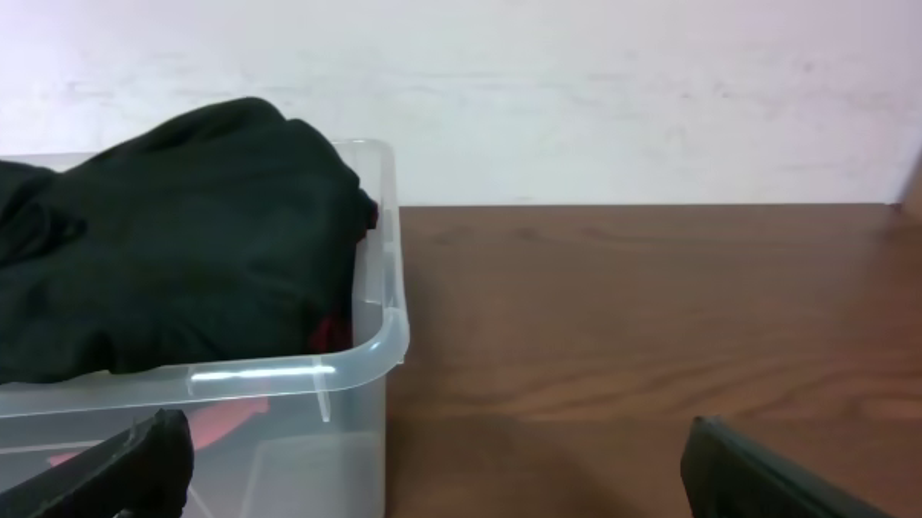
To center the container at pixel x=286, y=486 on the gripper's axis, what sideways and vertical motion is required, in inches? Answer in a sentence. The gripper should go 2.7 in to the left and 4.3 in down.
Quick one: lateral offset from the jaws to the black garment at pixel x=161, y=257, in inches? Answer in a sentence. The left-right offset of the black garment at pixel x=161, y=257 with respect to the end effector is 4.8 in to the left.
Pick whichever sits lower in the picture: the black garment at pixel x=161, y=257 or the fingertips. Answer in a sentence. In the picture, the fingertips appear lower than the black garment at pixel x=161, y=257.
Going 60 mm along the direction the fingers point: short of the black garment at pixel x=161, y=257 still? Yes
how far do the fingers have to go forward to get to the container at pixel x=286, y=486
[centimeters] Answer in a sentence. Along the gripper's pointing direction, the container at pixel x=286, y=486 lies ahead of the fingertips by 9.0 cm.
